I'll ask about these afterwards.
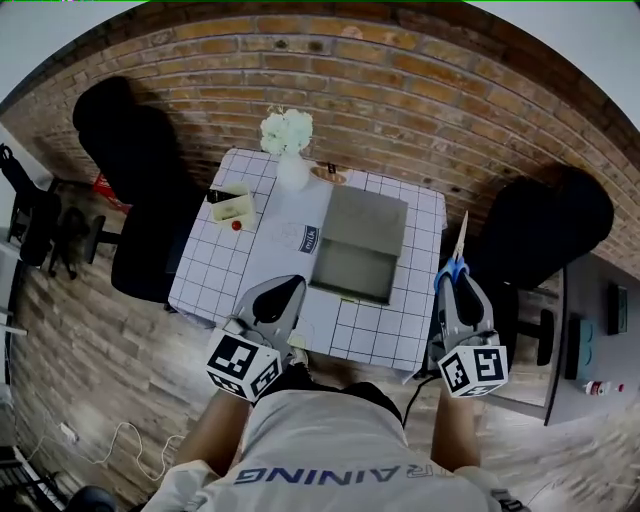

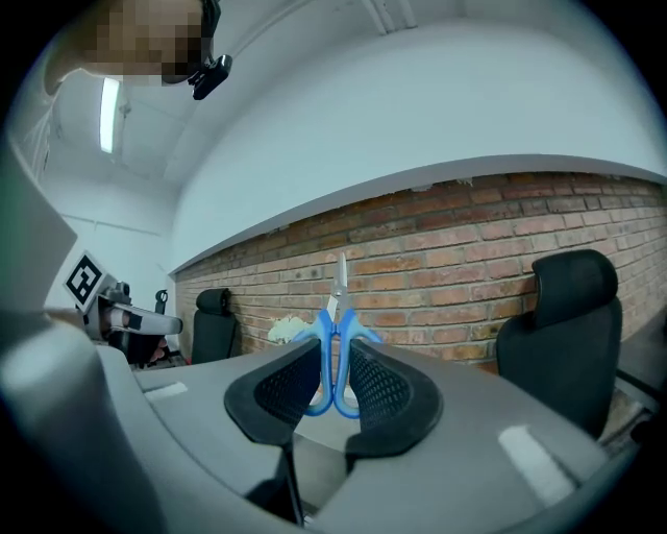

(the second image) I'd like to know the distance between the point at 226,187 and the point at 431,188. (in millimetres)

1139 mm

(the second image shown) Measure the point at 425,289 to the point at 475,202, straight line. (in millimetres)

318 mm

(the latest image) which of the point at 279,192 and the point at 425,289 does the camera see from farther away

The point at 279,192

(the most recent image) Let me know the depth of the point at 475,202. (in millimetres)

371 mm

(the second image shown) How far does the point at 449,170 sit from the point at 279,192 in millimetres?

590 mm

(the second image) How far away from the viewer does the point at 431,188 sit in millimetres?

442 mm

